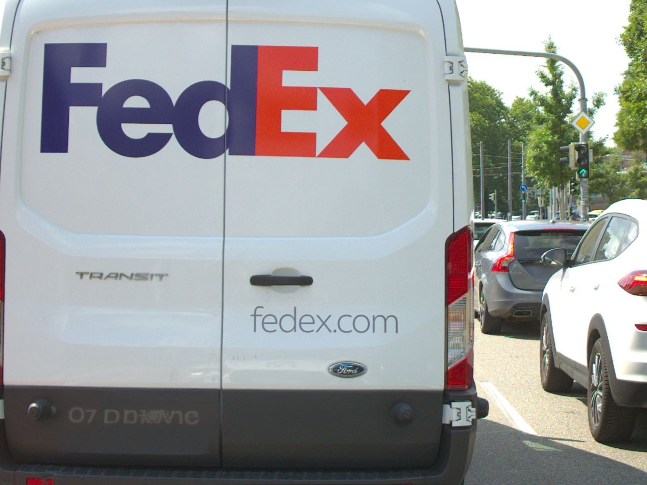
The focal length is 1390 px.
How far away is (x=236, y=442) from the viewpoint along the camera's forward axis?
204 inches

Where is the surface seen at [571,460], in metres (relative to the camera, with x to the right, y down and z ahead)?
(1.58, 1.38, 8.81)

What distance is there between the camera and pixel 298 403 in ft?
17.1

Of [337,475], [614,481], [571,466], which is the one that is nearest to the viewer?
[337,475]

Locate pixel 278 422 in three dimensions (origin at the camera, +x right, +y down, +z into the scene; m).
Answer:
(-0.17, 0.68, 5.23)

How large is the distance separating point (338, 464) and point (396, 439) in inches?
9.3

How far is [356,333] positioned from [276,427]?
464mm

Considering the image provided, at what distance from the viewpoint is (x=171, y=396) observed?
17.1 feet

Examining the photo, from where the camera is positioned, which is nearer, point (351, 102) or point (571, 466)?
point (351, 102)

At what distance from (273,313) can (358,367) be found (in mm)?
379

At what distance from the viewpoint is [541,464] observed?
28.1ft

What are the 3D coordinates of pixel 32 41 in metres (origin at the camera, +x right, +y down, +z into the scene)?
(-1.12, -0.77, 5.35)

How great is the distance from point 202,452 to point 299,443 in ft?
1.19

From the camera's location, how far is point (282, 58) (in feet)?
17.5

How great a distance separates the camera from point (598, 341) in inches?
394

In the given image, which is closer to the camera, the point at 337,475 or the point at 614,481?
the point at 337,475

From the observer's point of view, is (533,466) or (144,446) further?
(533,466)

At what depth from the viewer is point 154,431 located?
17.2 feet

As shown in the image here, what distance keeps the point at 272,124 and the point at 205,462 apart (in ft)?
4.25

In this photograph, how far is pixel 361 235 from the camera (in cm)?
526

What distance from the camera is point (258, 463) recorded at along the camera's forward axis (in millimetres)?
5229

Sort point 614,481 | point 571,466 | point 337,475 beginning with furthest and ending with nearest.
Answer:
point 571,466, point 614,481, point 337,475

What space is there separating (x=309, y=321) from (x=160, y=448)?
2.41 feet
